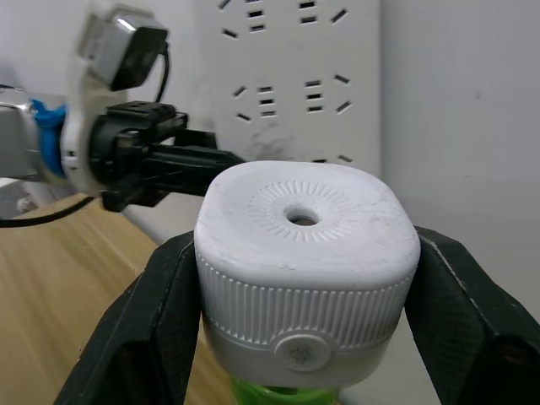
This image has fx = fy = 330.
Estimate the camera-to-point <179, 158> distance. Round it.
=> 18 cm
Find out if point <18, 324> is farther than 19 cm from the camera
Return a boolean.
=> true
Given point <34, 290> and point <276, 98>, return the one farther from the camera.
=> point <34, 290>
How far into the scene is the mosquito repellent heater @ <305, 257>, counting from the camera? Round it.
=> 7 cm
